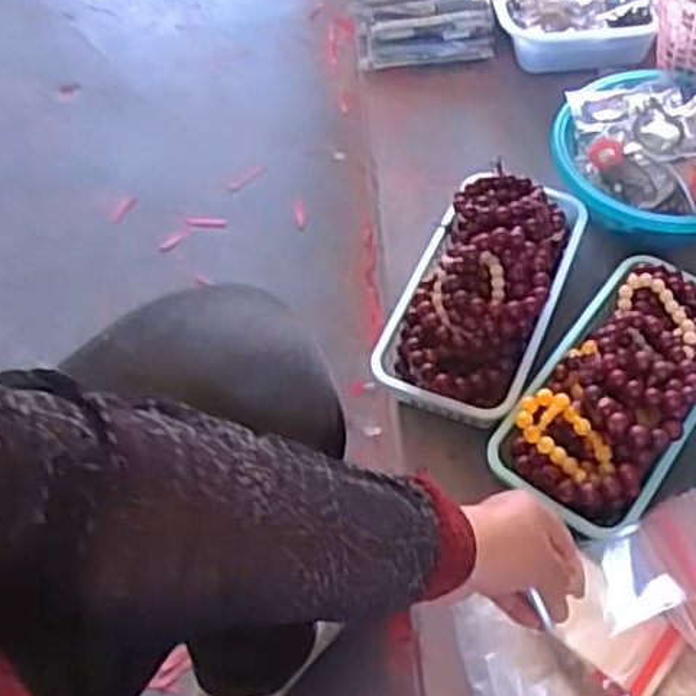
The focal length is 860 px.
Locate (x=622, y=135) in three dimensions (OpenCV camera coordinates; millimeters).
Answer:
(273, -212, 813)

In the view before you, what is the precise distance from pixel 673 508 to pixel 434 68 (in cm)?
63.6

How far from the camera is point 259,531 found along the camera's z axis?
42.0 centimetres

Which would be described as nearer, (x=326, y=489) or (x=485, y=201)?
(x=326, y=489)

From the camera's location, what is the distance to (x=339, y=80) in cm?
134.0

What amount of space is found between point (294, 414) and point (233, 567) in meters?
0.103

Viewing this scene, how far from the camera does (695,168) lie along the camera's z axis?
786 mm

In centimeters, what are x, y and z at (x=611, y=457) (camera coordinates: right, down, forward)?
(20.4, 8.5, 64.7)

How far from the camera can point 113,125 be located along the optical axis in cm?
130.3

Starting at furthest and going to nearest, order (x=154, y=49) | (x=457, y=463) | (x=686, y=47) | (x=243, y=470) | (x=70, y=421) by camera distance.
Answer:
(x=154, y=49), (x=686, y=47), (x=457, y=463), (x=243, y=470), (x=70, y=421)

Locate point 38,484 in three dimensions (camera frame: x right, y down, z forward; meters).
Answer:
(-0.113, 0.050, 0.346)

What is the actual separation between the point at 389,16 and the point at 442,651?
0.737m

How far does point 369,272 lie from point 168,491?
0.753 metres

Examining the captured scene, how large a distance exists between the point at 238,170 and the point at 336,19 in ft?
1.219

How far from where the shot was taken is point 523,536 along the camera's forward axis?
517 mm

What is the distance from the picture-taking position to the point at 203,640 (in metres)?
0.684

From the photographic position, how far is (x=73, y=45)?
4.791ft

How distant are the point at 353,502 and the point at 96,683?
0.592 ft

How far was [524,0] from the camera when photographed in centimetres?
98.6

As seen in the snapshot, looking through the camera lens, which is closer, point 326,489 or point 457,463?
point 326,489

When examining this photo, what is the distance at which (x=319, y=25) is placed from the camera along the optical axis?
4.649ft

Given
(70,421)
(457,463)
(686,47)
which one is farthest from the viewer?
(686,47)

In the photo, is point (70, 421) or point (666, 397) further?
point (666, 397)
